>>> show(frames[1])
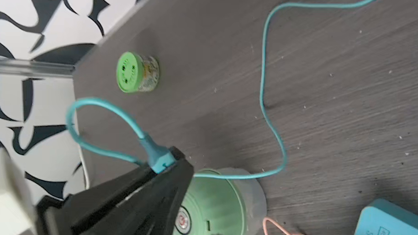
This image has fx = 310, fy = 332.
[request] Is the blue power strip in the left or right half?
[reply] Right.
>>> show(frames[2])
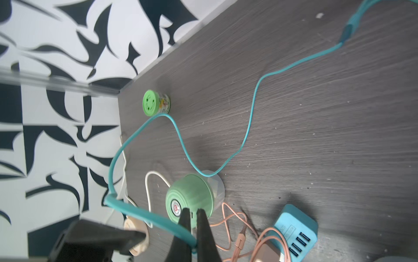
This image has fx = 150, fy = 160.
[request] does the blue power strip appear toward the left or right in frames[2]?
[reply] Right.
